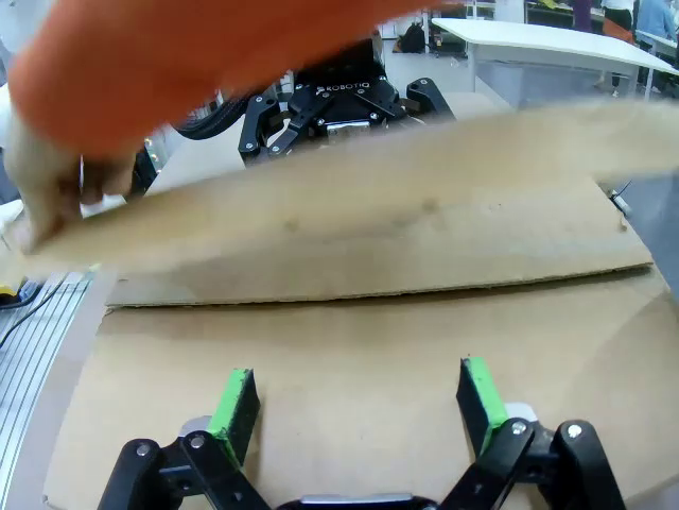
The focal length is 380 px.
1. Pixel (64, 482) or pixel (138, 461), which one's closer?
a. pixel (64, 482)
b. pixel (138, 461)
b
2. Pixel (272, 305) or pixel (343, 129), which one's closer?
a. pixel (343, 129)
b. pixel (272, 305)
b
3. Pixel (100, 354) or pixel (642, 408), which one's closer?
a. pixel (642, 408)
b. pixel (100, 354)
a
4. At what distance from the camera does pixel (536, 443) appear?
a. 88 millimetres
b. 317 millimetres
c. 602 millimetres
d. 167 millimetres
a
